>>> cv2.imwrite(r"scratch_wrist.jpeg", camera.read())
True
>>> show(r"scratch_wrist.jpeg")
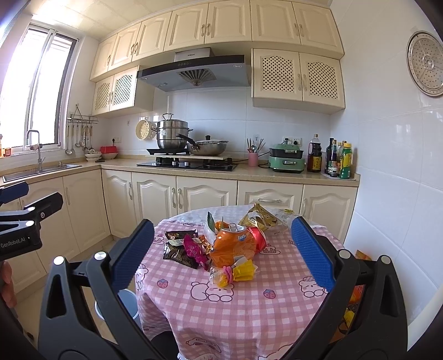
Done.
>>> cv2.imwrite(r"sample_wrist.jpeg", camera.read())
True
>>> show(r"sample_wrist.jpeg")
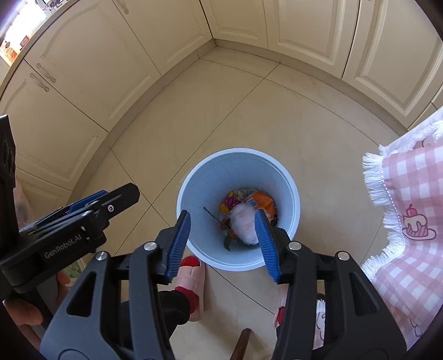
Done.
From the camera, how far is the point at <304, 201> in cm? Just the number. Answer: 53
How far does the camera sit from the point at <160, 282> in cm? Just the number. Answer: 6
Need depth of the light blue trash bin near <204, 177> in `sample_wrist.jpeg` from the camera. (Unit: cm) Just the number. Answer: 40
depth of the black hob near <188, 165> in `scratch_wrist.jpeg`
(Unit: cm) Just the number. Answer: 121
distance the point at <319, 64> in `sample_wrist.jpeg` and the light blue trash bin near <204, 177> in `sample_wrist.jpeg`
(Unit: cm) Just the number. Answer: 73
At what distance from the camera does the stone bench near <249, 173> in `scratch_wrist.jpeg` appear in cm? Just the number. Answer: 109
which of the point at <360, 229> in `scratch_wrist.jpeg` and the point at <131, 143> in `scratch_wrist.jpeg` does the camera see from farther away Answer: point at <131, 143> in `scratch_wrist.jpeg`
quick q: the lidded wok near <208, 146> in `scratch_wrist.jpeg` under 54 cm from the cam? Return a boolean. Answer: false
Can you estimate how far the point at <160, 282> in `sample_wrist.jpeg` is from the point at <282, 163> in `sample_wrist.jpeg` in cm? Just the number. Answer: 59
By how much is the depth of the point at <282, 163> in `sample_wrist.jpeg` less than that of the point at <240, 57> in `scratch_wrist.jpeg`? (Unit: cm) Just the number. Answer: 39
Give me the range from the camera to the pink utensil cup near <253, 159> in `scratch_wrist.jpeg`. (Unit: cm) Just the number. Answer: 141
